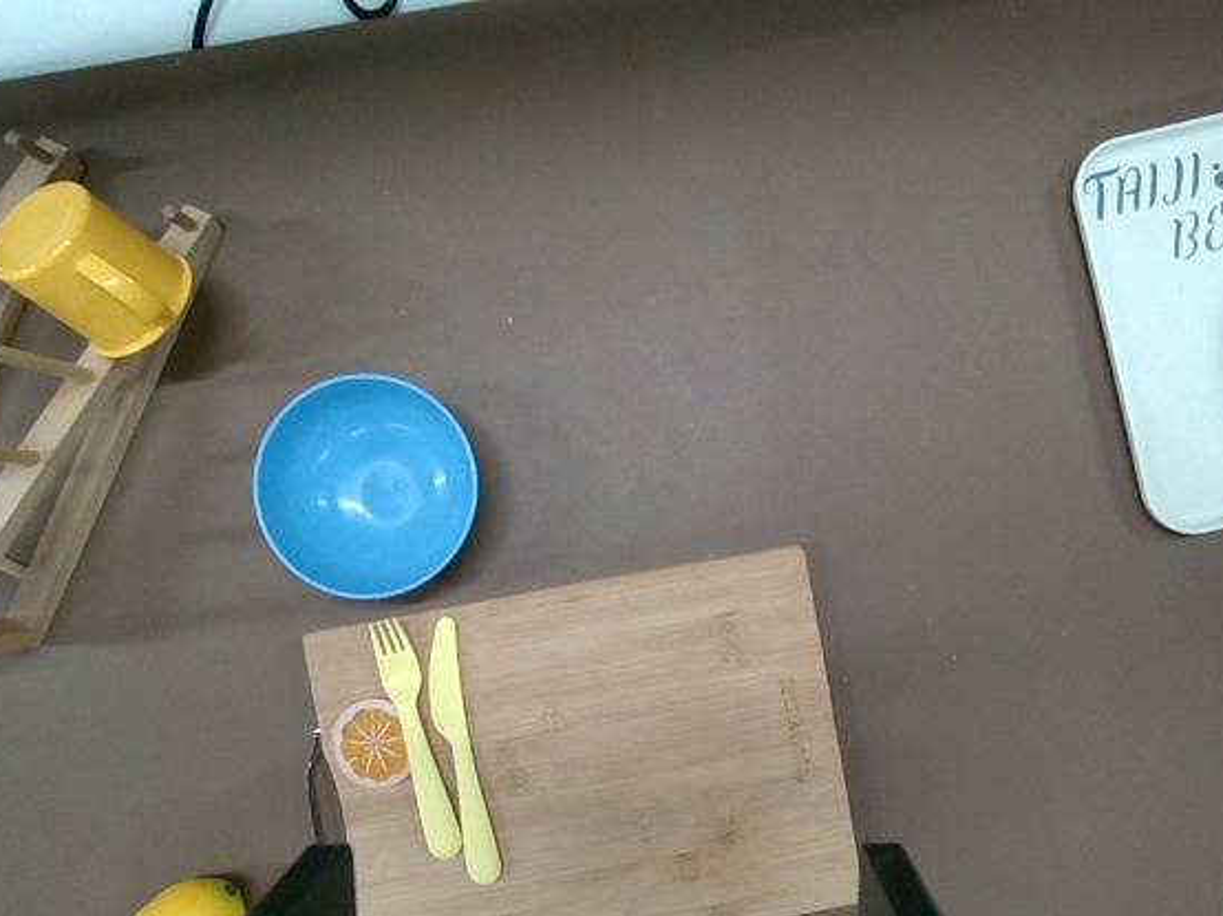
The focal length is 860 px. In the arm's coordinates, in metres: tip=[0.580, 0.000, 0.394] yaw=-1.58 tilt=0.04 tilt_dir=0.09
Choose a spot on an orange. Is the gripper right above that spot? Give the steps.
Orange: at (369, 744)
Spot straight below the gripper: (651, 610)
Error right in the image ≈ -0.183 m
Error up in the image ≈ -0.083 m
Image right, in the arm's axes = (cos(yaw), sin(yaw)) = (cos(-1.58), sin(-1.58)) = (-0.009, -1.000)
Image up, in the arm's axes = (-sin(yaw), cos(yaw)) = (1.000, -0.009)
Move = error right × image right + error up × image up = -0.183 × (-0.009, -1.000) + (-0.083) × (1.000, -0.009) = (-0.081, 0.184) m
Goal = tip + move = (0.580, 0.000) + (-0.081, 0.184) = (0.499, 0.184) m
Length of the move = √((-0.081)² + 0.184²) = 0.201 m
Lined up (within 0.02 m)? 0.201 ≥ 0.02, so no
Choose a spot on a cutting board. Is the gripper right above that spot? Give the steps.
Cutting board: at (652, 729)
Spot straight below the gripper: (651, 610)
Error right in the image ≈ -0.001 m
Error up in the image ≈ -0.077 m
Image right, in the arm's axes = (cos(yaw), sin(yaw)) = (cos(-1.58), sin(-1.58)) = (-0.009, -1.000)
Image up, in the arm's axes = (-sin(yaw), cos(yaw)) = (1.000, -0.009)
Move = error right × image right + error up × image up = -0.001 × (-0.009, -1.000) + (-0.077) × (1.000, -0.009) = (-0.077, 0.002) m
Goal = tip + move = (0.580, 0.000) + (-0.077, 0.002) = (0.503, 0.002) m
Length of the move = √((-0.077)² + 0.002²) = 0.077 m
Lined up (within 0.02 m)? 0.077 ≥ 0.02, so no
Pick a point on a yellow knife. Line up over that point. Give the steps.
Yellow knife: at (447, 696)
Spot straight below the gripper: (651, 610)
Error right in the image ≈ -0.133 m
Error up in the image ≈ -0.052 m
Image right, in the arm's axes = (cos(yaw), sin(yaw)) = (cos(-1.58), sin(-1.58)) = (-0.009, -1.000)
Image up, in the arm's axes = (-sin(yaw), cos(yaw)) = (1.000, -0.009)
Move = error right × image right + error up × image up = -0.133 × (-0.009, -1.000) + (-0.052) × (1.000, -0.009) = (-0.051, 0.133) m
Goal = tip + move = (0.580, 0.000) + (-0.051, 0.133) = (0.529, 0.133) m
Length of the move = √((-0.051)² + 0.133²) = 0.142 m
Lined up before moving (within 0.02 m)? 0.142 ≥ 0.02, so no
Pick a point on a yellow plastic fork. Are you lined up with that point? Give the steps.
Yellow plastic fork: at (398, 663)
Spot straight below the gripper: (651, 610)
Error right in the image ≈ -0.163 m
Error up in the image ≈ -0.030 m
Image right, in the arm's axes = (cos(yaw), sin(yaw)) = (cos(-1.58), sin(-1.58)) = (-0.009, -1.000)
Image up, in the arm's axes = (-sin(yaw), cos(yaw)) = (1.000, -0.009)
Move = error right × image right + error up × image up = -0.163 × (-0.009, -1.000) + (-0.030) × (1.000, -0.009) = (-0.029, 0.163) m
Goal = tip + move = (0.580, 0.000) + (-0.029, 0.163) = (0.551, 0.163) m
Length of the move = √((-0.029)² + 0.163²) = 0.166 m
Lined up (within 0.02 m)? 0.166 ≥ 0.02, so no
